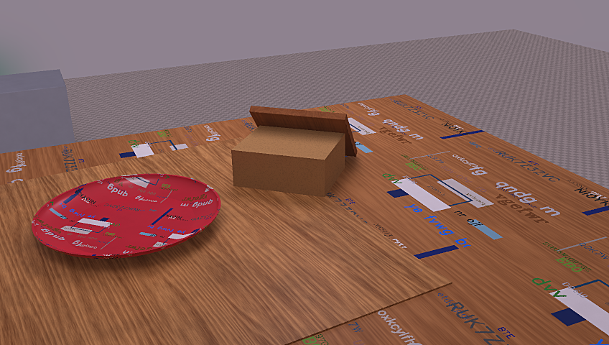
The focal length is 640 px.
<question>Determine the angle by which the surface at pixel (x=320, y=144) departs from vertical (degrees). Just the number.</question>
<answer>90</answer>
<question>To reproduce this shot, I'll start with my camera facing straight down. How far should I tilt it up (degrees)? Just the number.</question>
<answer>67</answer>
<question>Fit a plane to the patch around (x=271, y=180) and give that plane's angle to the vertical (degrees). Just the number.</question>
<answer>0</answer>
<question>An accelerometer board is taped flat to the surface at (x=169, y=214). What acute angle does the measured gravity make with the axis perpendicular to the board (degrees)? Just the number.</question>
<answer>0</answer>
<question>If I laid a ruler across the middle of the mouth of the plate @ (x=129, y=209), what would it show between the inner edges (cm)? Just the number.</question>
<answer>20.0</answer>
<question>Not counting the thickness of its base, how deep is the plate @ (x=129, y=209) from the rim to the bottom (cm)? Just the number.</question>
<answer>1.7</answer>
